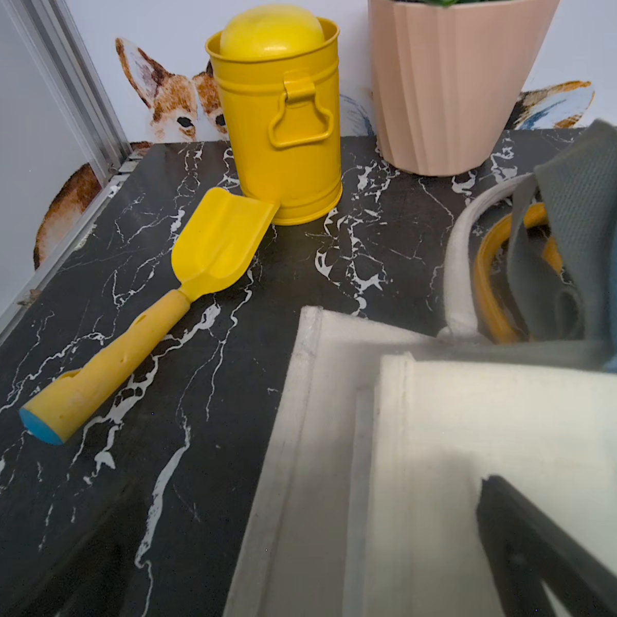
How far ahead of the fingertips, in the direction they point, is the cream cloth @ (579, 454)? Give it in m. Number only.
0.009
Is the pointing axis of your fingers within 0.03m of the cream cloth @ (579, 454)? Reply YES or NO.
NO
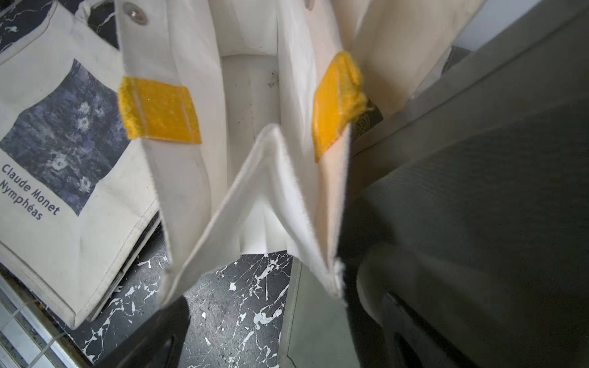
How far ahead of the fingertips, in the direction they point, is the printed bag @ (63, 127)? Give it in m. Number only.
0.251
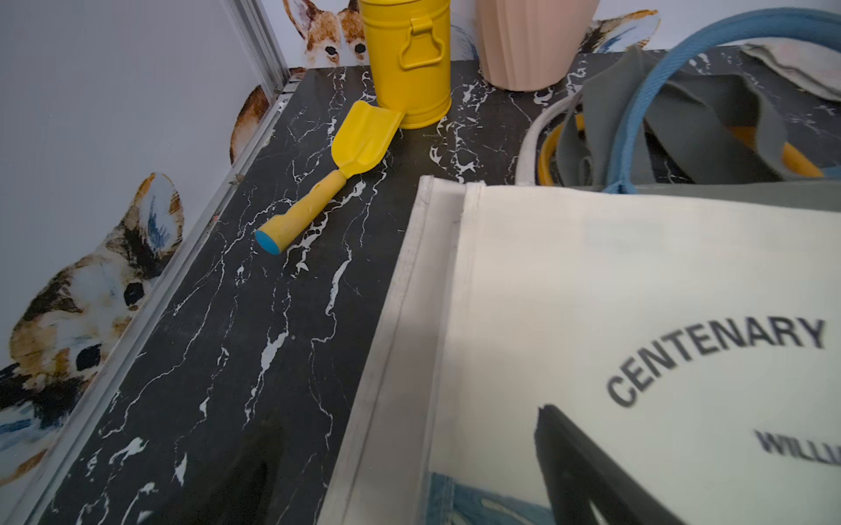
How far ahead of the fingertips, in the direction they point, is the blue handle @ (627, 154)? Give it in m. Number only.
0.124
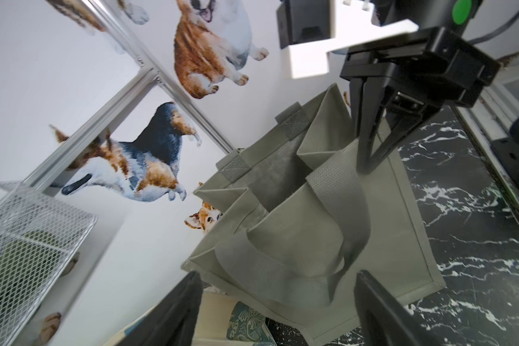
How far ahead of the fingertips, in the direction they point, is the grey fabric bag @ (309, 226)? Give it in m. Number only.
0.093
